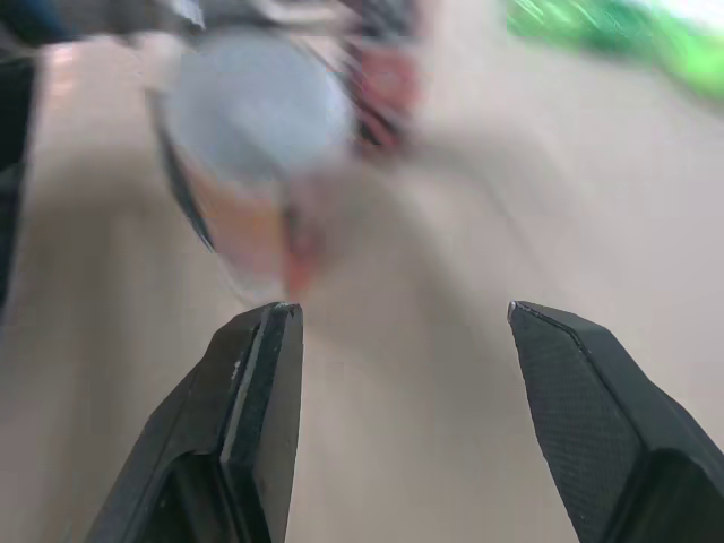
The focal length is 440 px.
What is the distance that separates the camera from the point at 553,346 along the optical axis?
8.2 centimetres

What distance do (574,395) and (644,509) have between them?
18 mm

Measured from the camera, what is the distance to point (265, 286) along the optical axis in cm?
25.4

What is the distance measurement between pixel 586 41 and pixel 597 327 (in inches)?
22.39

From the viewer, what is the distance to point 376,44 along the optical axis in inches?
11.95

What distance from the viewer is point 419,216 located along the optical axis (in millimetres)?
342

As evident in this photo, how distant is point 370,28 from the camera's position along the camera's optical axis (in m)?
0.297

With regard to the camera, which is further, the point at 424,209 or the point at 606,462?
the point at 424,209

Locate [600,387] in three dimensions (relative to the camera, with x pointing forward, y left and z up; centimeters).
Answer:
(6.6, -3.6, -1.7)

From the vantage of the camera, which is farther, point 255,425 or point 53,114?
point 53,114

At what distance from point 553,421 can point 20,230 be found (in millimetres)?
369

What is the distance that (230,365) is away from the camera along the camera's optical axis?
0.225 ft

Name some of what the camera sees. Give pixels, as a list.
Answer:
- blurred tube [261,147]

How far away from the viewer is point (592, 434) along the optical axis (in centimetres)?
6.8

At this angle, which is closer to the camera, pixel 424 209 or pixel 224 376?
pixel 224 376

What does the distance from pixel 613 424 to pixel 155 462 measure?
6.3 cm

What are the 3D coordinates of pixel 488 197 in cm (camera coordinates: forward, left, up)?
(36.2, -10.3, 6.3)

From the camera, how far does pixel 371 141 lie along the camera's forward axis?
35.9 centimetres
